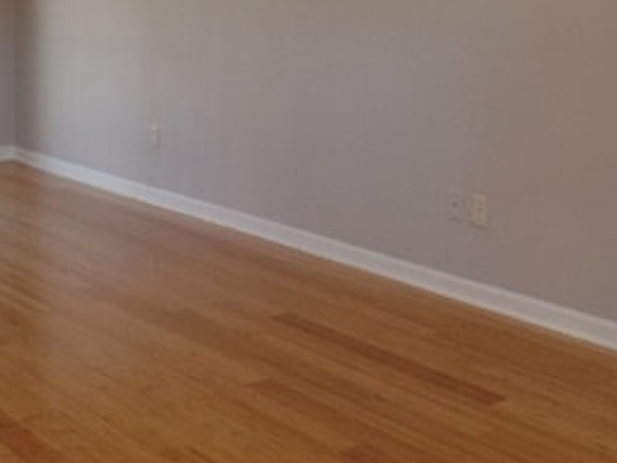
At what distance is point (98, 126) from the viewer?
19.6 ft

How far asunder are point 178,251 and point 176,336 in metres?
1.13

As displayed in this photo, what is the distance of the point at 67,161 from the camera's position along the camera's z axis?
631 centimetres

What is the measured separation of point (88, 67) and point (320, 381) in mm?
3382

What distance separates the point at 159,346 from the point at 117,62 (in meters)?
2.70

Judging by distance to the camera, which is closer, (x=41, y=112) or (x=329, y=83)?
(x=329, y=83)

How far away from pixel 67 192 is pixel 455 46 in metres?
2.76

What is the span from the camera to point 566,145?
371 centimetres

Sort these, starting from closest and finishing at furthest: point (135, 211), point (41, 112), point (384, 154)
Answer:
point (384, 154)
point (135, 211)
point (41, 112)

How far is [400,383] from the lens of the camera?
328cm

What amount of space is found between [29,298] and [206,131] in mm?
1627

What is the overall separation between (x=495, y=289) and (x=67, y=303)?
166cm

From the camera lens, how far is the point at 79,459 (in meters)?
2.67

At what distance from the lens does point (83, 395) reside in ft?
10.0

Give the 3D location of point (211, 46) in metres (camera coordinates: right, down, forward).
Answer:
(-0.50, -0.95, 5.11)

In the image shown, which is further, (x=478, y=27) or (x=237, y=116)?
(x=237, y=116)

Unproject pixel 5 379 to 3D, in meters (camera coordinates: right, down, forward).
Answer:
(-0.94, 0.46, 3.14)

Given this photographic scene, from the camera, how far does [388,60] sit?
4.25 m

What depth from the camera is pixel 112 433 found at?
2825mm

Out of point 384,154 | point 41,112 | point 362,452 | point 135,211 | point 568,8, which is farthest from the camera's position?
point 41,112

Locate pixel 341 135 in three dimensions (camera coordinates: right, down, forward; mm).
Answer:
(146, -432, 4523)

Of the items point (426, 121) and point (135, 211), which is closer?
point (426, 121)

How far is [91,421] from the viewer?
289 cm
